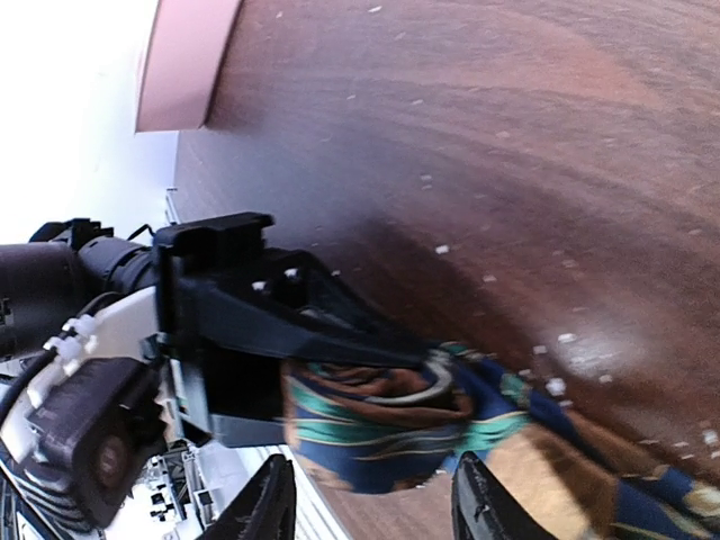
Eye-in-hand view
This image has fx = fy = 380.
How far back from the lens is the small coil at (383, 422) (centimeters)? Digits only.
10.4
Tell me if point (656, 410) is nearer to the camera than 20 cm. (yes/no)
Yes.
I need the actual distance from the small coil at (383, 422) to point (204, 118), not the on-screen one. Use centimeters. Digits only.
40.0
